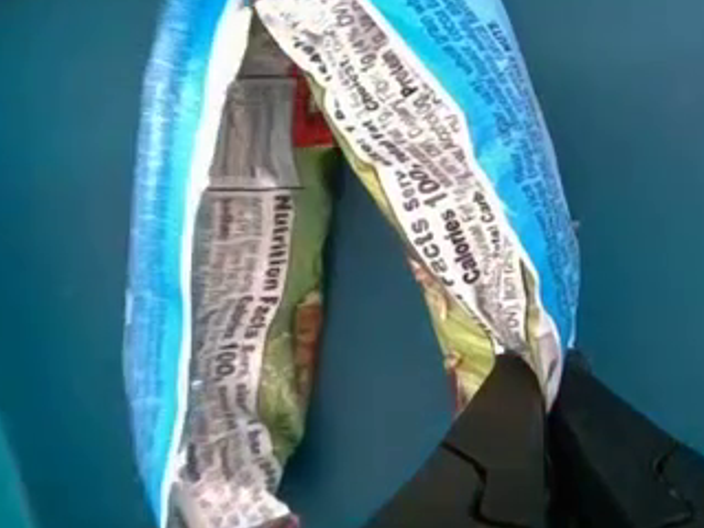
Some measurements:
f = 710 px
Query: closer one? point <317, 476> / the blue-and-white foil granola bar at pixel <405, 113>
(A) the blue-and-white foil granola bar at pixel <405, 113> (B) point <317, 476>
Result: (A)
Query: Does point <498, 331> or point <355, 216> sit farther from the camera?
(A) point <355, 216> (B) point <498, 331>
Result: (A)
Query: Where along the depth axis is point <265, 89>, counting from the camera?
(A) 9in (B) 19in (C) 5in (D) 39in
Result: (C)
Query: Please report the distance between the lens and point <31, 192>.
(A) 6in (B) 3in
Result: (A)
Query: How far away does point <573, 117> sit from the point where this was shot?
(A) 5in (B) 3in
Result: (A)
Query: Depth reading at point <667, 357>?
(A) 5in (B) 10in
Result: (A)
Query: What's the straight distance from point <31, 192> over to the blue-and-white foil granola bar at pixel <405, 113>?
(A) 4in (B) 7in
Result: (A)
